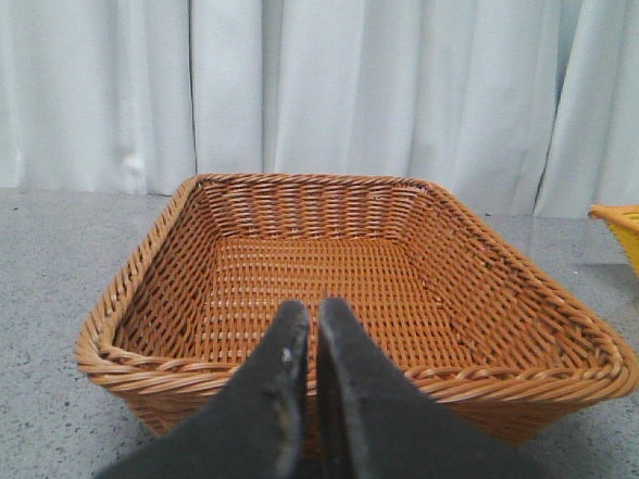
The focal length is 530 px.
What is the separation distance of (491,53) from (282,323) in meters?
0.590

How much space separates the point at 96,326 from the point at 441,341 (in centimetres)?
21.1

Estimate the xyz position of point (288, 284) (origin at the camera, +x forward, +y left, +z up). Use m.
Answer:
(0.417, 0.024, -0.034)

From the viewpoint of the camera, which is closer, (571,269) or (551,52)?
(571,269)

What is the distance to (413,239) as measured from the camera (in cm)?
49.4

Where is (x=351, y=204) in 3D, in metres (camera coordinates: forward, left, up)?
(0.524, -0.031, 0.034)

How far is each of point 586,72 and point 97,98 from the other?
575mm

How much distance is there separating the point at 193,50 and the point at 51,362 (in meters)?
0.410

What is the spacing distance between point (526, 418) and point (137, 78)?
0.546 metres

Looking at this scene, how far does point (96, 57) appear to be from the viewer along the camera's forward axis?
0.612 metres

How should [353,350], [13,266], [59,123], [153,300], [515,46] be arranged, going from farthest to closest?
[59,123] → [515,46] → [13,266] → [153,300] → [353,350]

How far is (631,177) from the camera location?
701 mm

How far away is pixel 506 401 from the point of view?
0.215 meters

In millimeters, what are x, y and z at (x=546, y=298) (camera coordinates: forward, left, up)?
(298, -123, -32)

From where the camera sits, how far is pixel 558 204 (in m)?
0.693

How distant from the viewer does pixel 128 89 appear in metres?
0.625

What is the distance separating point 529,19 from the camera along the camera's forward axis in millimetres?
594

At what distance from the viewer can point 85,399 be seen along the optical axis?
0.971 feet

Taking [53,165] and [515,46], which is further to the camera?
[53,165]

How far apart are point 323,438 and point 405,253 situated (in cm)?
40.1

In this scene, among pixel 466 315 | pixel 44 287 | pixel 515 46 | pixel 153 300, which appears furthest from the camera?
pixel 515 46

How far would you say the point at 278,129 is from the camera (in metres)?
0.649

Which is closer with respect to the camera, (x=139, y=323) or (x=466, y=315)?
(x=139, y=323)
